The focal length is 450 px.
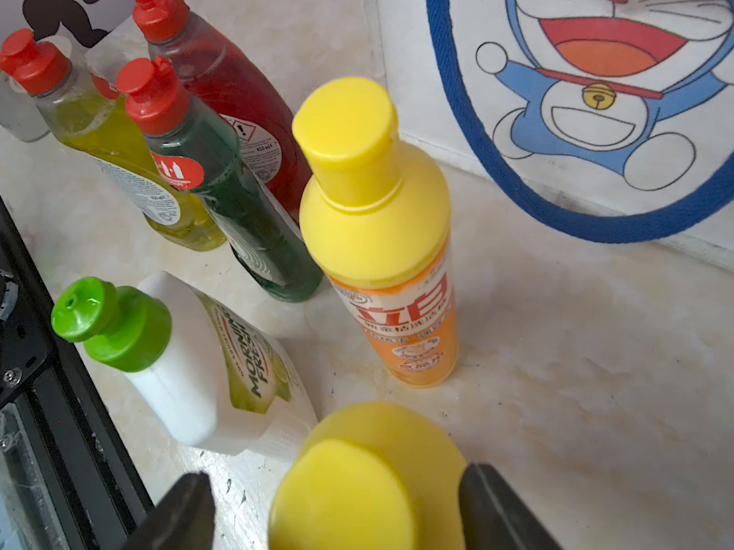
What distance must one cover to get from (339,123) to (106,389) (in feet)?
1.164

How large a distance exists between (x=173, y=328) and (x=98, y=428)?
238 mm

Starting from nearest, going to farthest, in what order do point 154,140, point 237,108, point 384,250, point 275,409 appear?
point 384,250 → point 154,140 → point 275,409 → point 237,108

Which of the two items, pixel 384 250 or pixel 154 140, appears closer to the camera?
pixel 384 250

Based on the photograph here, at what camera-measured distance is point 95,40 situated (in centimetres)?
61.4

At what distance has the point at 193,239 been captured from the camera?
1.277 feet

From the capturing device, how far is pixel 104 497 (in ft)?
1.100

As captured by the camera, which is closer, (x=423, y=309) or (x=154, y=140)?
(x=423, y=309)

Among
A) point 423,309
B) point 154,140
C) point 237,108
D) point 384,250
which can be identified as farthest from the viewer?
point 237,108

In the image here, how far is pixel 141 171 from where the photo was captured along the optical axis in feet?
1.003

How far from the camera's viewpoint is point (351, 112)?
0.120m

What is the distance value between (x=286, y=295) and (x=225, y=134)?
145mm

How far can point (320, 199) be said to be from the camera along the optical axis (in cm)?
14.2

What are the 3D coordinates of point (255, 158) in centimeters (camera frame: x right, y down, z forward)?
(-8.9, -8.6, 33.7)

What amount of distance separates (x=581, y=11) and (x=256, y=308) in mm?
297

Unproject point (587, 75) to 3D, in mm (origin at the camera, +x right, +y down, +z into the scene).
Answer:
(134, -116, 278)

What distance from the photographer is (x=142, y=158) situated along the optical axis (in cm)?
29.6

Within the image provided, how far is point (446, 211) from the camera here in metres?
0.154

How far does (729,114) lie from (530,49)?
4.38 inches

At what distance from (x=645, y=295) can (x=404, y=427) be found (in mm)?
271

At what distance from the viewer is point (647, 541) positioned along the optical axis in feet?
0.903

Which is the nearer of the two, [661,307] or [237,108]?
[237,108]

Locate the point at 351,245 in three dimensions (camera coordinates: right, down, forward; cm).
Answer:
(-0.6, -1.0, 14.3)
